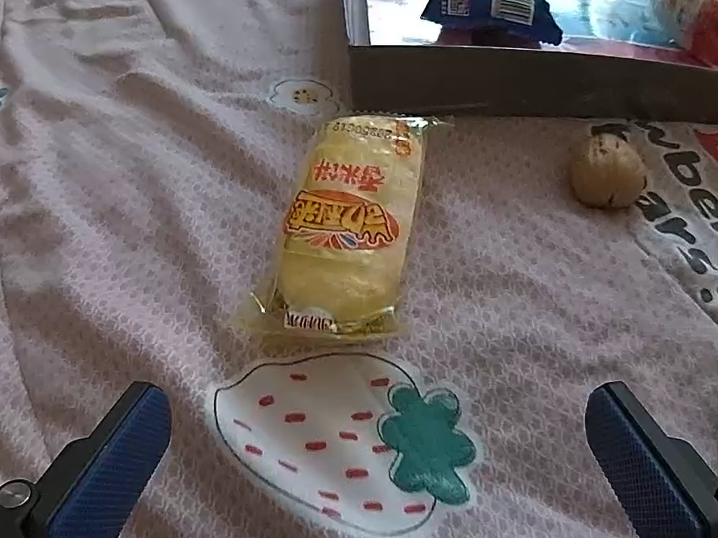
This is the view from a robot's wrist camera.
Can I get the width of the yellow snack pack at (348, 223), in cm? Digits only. 3.8
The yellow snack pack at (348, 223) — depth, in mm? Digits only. 148
